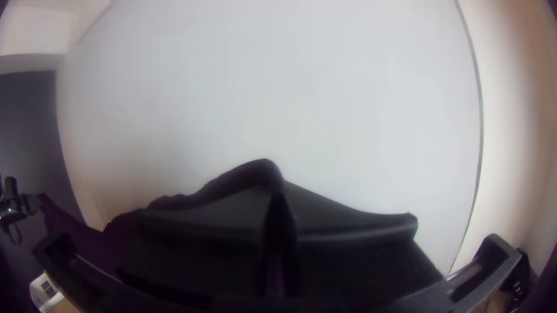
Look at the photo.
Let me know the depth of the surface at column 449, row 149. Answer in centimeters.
approximately 42.6 centimeters
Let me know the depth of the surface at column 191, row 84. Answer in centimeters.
approximately 47.3 centimeters
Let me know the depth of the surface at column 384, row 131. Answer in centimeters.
approximately 45.2 centimeters
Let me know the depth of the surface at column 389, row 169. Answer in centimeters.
approximately 46.6 centimeters
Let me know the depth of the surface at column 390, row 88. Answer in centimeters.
approximately 43.0 centimeters
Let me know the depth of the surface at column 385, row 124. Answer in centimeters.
approximately 44.8 centimeters
